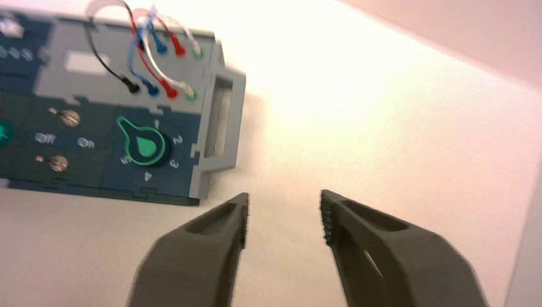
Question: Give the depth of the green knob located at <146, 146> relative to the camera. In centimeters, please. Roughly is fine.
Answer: 30 centimetres

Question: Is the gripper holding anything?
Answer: No, the gripper is empty.

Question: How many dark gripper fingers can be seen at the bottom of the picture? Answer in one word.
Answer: Two

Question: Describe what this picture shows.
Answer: A grey box with a dark blue control panel, a green knob, metal switches and plugged-in colored cables sits on a pale surface, with a dark gripper in front.

